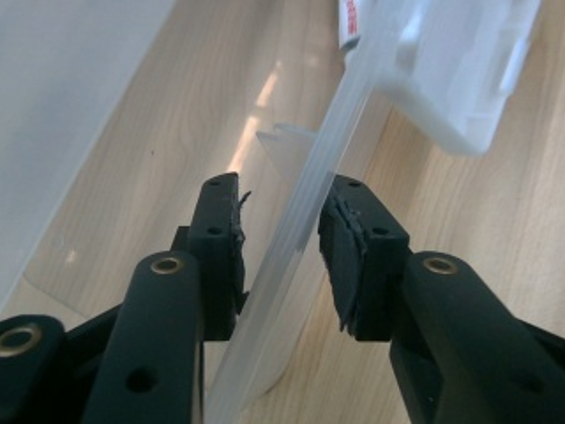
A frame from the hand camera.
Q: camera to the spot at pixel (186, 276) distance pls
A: about 6.6 cm
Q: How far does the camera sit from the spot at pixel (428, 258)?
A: about 7.3 cm
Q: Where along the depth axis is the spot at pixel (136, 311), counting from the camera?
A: about 5.7 cm
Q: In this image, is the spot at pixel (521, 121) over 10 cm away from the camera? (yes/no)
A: yes
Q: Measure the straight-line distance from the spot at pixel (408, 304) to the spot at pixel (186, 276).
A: about 3.9 cm
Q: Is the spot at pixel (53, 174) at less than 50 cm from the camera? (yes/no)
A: yes
